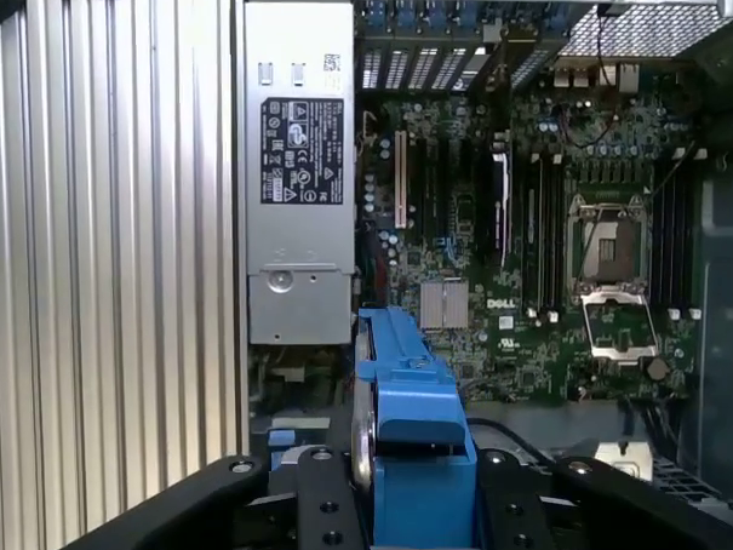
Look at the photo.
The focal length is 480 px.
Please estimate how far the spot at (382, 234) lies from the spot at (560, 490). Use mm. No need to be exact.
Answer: 330
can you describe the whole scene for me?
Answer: a desktop computer case is lying open, with a green motherboard on the right and a silver metal unit to the left of it. a ridged, silvery metal surface fills the left side of the view. at the bottom, black gripper fingers are around a blue plastic piece with a metallic part on its side.
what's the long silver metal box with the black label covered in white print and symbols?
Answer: it's the computer's power supply.
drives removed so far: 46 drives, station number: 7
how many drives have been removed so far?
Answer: 46 drives have been removed so far.
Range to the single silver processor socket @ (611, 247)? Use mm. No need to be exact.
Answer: 447
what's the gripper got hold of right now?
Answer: a hard drive in a blue plastic frame
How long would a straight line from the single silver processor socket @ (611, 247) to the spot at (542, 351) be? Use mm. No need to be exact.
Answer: 116
